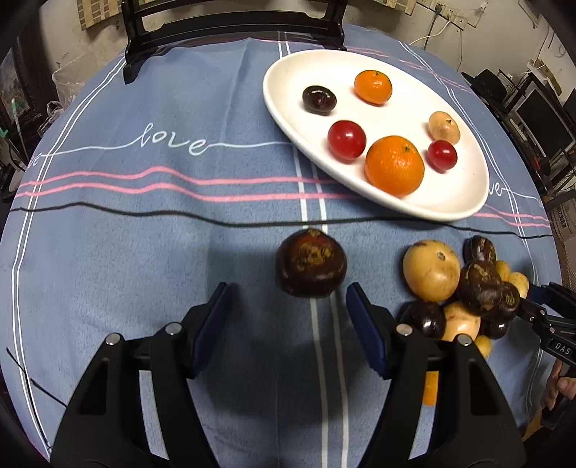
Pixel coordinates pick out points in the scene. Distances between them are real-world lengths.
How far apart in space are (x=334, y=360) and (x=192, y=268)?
10.3 centimetres

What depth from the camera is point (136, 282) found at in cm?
11.5

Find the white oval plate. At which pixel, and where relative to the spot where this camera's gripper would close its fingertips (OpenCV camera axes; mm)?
(450, 205), offset (142, -55, 24)

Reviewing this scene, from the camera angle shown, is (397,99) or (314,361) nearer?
(314,361)

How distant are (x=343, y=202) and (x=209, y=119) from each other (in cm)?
14.1

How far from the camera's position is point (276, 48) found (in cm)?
27.0

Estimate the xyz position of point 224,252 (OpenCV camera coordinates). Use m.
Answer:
(-0.039, 0.015, 0.133)

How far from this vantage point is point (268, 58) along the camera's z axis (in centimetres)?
24.7

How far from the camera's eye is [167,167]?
0.478ft

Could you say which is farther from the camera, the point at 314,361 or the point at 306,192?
the point at 306,192

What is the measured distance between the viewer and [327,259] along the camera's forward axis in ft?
0.399

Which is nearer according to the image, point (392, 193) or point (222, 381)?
point (222, 381)

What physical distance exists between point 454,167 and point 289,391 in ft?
0.854

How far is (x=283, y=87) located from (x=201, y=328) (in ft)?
0.686

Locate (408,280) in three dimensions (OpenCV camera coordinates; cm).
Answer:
(8.0, 3.5, 12.8)

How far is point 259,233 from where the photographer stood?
0.470 ft

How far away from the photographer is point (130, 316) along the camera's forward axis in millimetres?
105

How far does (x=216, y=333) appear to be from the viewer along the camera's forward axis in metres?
0.087
